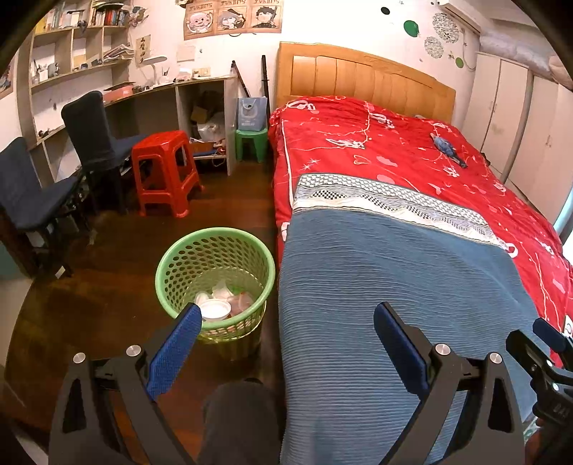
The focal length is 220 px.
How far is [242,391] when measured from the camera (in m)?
0.29

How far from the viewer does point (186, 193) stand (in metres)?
1.20

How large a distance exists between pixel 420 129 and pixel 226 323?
1.71 meters

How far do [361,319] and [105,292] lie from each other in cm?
111.6

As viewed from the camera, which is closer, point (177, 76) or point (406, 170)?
point (406, 170)

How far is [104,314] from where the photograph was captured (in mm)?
713

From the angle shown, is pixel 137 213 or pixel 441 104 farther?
pixel 441 104

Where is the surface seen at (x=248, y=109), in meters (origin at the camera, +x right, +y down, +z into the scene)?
(-0.301, -1.066, 1.509)

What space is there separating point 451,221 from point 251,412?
653 millimetres

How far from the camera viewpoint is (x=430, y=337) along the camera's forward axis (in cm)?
24.5

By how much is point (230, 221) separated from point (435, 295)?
1.09 m

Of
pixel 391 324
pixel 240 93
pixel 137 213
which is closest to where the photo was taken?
pixel 391 324

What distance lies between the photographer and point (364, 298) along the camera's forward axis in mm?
301

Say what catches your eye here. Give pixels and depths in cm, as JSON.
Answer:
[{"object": "bed", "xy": [394, 250], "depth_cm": 37.9}, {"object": "basket", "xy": [215, 275], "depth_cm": 63.1}, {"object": "floor", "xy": [107, 286], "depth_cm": 81.7}]

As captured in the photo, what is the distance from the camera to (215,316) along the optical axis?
1.738 feet

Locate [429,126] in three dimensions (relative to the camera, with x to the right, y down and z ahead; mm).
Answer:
(1096, -895, 1248)

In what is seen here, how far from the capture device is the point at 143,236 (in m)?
1.07

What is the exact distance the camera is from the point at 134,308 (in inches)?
30.21
